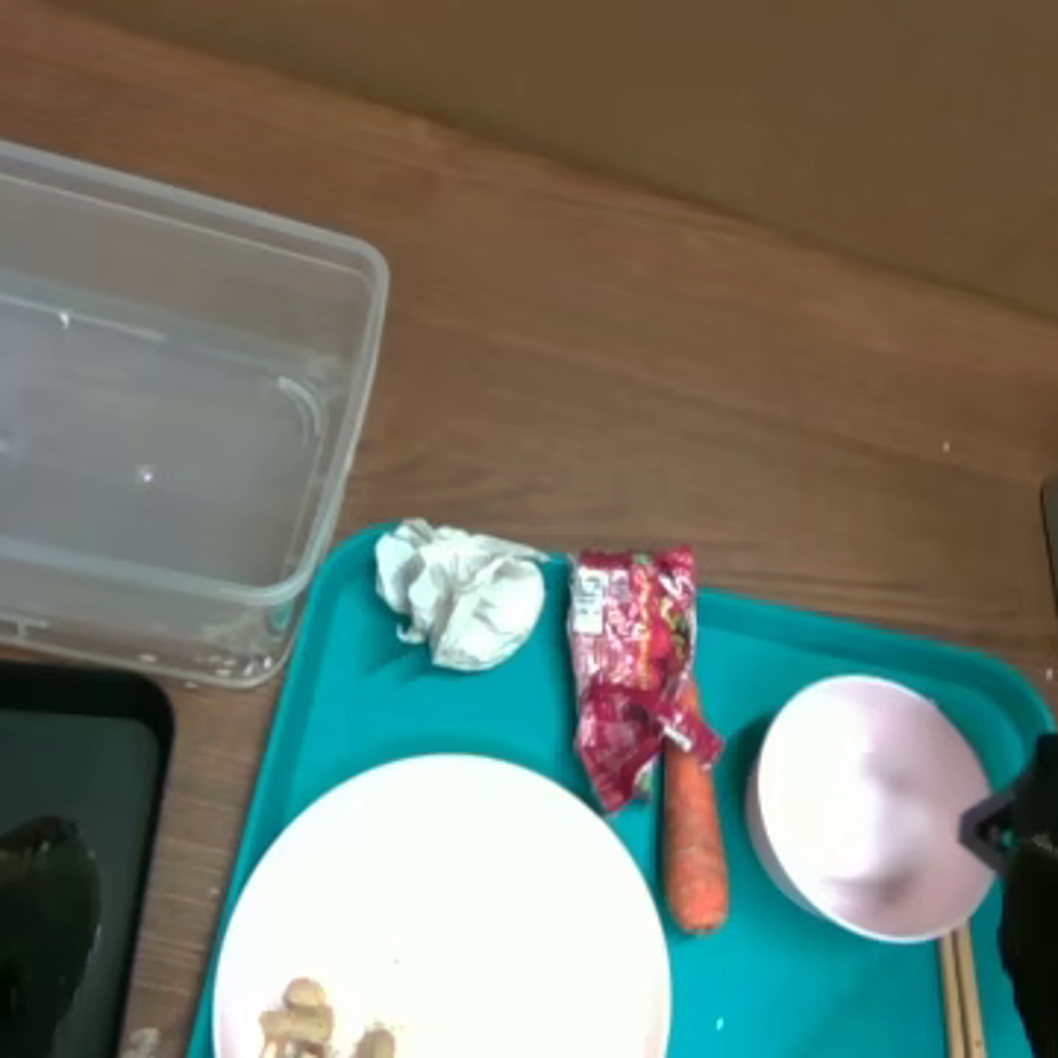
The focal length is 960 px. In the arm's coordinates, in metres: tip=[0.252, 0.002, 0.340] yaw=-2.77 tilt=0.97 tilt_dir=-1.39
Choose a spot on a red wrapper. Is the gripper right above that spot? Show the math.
Red wrapper: pixel (630, 586)
Going straight down, the gripper lands at: (320, 990)
Error right in the image ≈ 0.127 m
Error up in the image ≈ 0.186 m
Image right, in the arm's axes = (cos(yaw), sin(yaw)) = (cos(-2.77), sin(-2.77)) = (-0.932, -0.363)
Image up, in the arm's axes = (-sin(yaw), cos(yaw)) = (0.363, -0.932)
Move = error right · image right + error up · image up = 0.127 · (-0.932, -0.363) + 0.186 · (0.363, -0.932) = (-0.051, -0.219) m
Target = tip + move = (0.252, 0.002) + (-0.051, -0.219) = (0.201, -0.217) m
Length of the move = √((-0.051)² + (-0.219)²) = 0.225 m
Lined up (within 0.02 m)? 0.225 ≥ 0.02, so no
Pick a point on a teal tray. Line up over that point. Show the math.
Teal tray: pixel (789, 985)
Going straight down, the gripper lands at: (320, 990)
Error right in the image ≈ 0.212 m
Error up in the image ≈ 0.007 m
Image right, in the arm's axes = (cos(yaw), sin(yaw)) = (cos(-2.77), sin(-2.77)) = (-0.932, -0.363)
Image up, in the arm's axes = (-sin(yaw), cos(yaw)) = (0.363, -0.932)
Move = error right · image right + error up · image up = 0.212 · (-0.932, -0.363) + 0.007 · (0.363, -0.932) = (-0.195, -0.083) m
Target = tip + move = (0.252, 0.002) + (-0.195, -0.083) = (0.057, -0.081) m
Length of the move = √((-0.195)² + (-0.083)²) = 0.212 m
Lined up before moving (within 0.02 m)? 0.212 ≥ 0.02, so no
